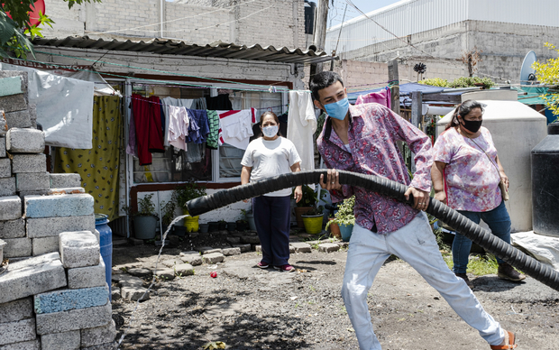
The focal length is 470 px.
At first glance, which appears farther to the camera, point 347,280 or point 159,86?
point 159,86

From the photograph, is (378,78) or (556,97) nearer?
(556,97)

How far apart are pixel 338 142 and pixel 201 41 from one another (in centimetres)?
1122

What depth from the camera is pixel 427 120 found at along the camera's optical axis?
511 inches

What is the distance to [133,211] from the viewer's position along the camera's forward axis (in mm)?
8352

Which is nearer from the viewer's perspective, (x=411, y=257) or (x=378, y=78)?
(x=411, y=257)

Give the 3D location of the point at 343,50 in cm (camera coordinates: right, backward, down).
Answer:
(361, -2625, -700)

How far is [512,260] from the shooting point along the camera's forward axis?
3.18 metres

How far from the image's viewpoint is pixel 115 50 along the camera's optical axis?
788 cm

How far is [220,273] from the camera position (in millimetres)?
6188

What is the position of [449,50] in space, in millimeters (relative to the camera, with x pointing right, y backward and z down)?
(7763, -21391, -5663)

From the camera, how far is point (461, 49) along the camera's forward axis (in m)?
20.8

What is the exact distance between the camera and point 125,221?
27.4ft

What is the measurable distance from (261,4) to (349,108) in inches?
487

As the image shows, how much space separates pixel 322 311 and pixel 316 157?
225 inches

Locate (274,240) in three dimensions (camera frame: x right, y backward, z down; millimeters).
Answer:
(-66, -6254, 873)

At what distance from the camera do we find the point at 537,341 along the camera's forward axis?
3.72 m

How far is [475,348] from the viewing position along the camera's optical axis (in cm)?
356

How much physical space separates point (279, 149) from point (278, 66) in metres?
3.80

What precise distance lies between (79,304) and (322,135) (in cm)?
202

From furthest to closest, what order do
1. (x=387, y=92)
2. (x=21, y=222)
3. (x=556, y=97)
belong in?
(x=556, y=97), (x=387, y=92), (x=21, y=222)

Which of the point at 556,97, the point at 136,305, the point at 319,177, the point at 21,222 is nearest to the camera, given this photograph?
the point at 319,177

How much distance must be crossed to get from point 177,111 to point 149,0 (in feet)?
20.6
